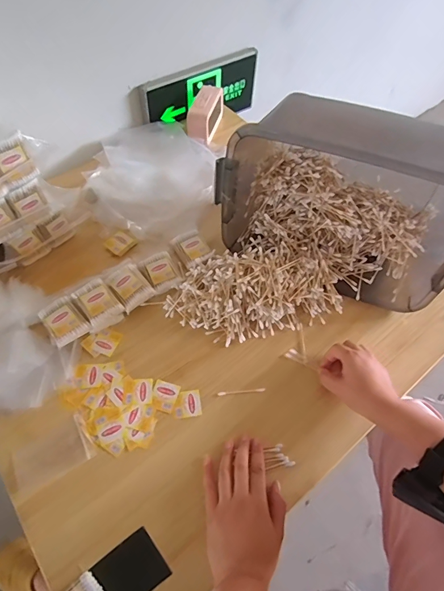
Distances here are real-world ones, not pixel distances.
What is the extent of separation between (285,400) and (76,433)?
307 millimetres

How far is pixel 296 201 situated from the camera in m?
0.66

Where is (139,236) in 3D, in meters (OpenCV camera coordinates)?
(-0.151, -0.108, 0.669)

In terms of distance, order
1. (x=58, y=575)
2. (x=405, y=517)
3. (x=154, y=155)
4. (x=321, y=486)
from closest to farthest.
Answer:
(x=58, y=575) < (x=405, y=517) < (x=154, y=155) < (x=321, y=486)

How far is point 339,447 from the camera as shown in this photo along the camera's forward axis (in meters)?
0.50

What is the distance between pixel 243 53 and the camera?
0.91m

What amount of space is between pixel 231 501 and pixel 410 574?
25.8cm

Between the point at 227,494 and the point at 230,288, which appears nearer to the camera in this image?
the point at 227,494

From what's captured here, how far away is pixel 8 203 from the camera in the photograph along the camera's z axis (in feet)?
1.85

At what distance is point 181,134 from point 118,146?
0.14m

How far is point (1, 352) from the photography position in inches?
21.78

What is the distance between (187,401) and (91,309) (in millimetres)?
208

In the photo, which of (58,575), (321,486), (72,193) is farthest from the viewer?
(321,486)

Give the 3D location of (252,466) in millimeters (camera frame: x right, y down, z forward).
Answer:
(40, 224, 474)

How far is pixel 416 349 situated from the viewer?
60.9cm

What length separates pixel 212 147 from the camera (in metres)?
0.84

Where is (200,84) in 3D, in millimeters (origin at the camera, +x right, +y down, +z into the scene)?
(-52, -511, 878)

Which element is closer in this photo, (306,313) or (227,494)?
(227,494)

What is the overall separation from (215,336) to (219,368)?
0.181ft

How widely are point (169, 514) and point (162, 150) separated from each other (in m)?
0.69

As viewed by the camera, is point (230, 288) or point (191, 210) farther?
point (191, 210)

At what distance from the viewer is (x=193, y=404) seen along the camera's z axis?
0.54 meters

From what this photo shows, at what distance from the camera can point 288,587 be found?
2.691ft
